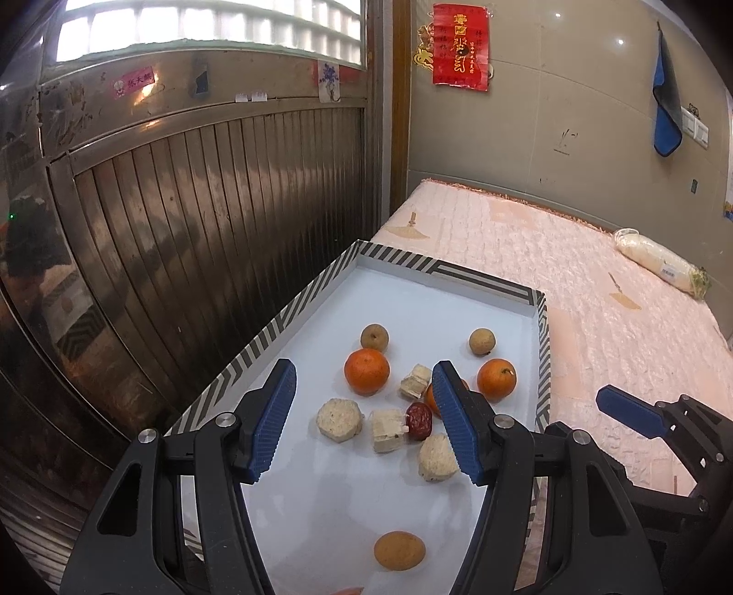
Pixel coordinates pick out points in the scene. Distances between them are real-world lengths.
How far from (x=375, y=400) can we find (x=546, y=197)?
0.81 metres

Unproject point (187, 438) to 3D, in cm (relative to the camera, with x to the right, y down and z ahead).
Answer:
(-5.5, 4.4, 6.8)

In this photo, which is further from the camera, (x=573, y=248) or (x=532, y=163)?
(x=532, y=163)

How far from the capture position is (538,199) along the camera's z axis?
683mm

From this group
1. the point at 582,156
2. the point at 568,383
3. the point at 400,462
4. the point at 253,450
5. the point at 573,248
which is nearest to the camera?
the point at 253,450

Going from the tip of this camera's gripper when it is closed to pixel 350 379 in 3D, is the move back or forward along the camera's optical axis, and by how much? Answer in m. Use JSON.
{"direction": "forward", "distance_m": 0.068}

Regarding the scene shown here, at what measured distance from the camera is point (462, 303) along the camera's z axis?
28.9 cm

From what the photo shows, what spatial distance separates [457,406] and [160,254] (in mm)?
291

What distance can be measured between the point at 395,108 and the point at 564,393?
74.0 cm

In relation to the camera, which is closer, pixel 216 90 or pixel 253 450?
pixel 253 450

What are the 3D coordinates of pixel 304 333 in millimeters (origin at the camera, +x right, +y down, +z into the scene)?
(-53, 32, 255)

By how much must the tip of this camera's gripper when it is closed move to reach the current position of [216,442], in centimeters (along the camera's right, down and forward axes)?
(-4.1, 0.5, -6.7)

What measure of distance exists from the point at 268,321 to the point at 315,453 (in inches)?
12.33

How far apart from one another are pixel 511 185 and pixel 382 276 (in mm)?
640

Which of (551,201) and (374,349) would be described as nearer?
(374,349)

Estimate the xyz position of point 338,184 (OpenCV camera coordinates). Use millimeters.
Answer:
(-49, -238, 550)

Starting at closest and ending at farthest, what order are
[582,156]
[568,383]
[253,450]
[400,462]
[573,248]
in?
1. [253,450]
2. [400,462]
3. [568,383]
4. [573,248]
5. [582,156]

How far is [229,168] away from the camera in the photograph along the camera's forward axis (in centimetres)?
28.6

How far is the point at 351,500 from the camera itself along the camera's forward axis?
144mm

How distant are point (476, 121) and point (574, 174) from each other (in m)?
0.33

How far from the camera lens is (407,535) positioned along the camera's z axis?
112mm

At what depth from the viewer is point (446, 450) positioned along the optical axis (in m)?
0.15

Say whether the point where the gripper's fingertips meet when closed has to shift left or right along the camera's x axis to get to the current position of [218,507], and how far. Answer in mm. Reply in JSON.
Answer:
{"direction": "left", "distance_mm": 31}

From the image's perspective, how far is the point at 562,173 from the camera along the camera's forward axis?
60.4cm

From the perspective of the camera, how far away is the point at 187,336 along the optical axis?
28.9cm

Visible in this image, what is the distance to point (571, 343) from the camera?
0.24 meters

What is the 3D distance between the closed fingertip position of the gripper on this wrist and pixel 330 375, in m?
0.10
